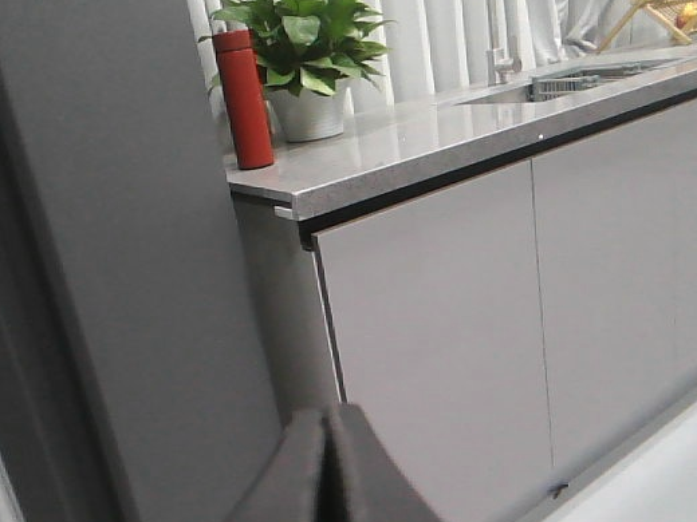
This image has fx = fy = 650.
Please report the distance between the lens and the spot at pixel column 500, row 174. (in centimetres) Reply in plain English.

In this image, the depth of the spot at pixel column 500, row 174 is roughly 119.1 cm.

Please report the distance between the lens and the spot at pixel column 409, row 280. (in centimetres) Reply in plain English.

In this image, the depth of the spot at pixel column 409, row 280 is roughly 109.0 cm.

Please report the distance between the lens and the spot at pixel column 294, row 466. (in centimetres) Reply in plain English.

In this image, the depth of the spot at pixel column 294, row 466 is roughly 9.0 cm.

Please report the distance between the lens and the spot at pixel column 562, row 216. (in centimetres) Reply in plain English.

In this image, the depth of the spot at pixel column 562, row 216 is roughly 131.5 cm.

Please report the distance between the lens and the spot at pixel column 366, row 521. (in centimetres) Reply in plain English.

In this image, the depth of the spot at pixel column 366, row 521 is roughly 7.7 cm.

